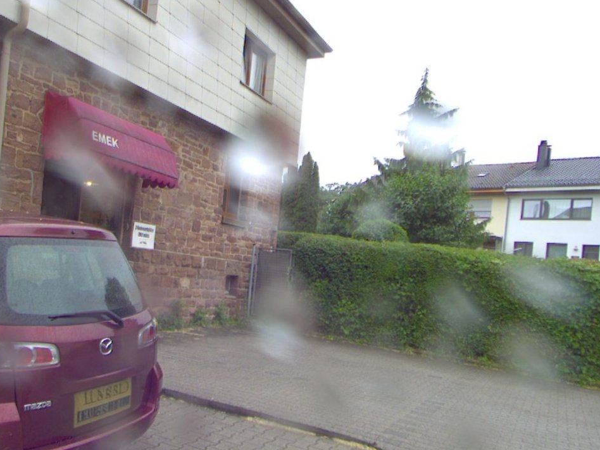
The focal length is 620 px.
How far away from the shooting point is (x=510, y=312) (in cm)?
1195

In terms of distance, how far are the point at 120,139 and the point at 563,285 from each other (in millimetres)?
8163

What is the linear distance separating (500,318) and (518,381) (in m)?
1.58

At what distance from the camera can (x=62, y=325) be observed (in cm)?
292

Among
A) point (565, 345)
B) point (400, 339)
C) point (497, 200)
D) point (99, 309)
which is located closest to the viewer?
point (99, 309)

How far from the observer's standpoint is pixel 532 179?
42.6 meters

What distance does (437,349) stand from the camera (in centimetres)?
1238

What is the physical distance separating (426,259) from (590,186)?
3032 centimetres

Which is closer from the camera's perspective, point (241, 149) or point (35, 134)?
point (35, 134)

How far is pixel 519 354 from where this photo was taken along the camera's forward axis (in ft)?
38.8

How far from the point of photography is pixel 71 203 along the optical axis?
907 centimetres

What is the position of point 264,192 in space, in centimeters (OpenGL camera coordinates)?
(-87, 73, -1485)

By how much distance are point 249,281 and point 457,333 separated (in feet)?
15.0

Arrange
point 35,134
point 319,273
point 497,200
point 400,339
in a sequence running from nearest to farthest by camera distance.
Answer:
1. point 35,134
2. point 400,339
3. point 319,273
4. point 497,200

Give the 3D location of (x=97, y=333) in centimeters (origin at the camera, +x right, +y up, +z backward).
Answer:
(-105, -54, -312)

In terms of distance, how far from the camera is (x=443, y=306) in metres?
12.4

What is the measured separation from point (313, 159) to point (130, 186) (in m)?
30.8

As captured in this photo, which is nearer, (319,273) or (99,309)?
(99,309)

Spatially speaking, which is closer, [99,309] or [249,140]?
[99,309]

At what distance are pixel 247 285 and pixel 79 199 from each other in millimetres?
5480

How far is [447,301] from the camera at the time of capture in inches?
486

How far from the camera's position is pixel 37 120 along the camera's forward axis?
8.14 metres

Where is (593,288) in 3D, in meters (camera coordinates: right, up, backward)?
(5.07, -1.10, -11.58)
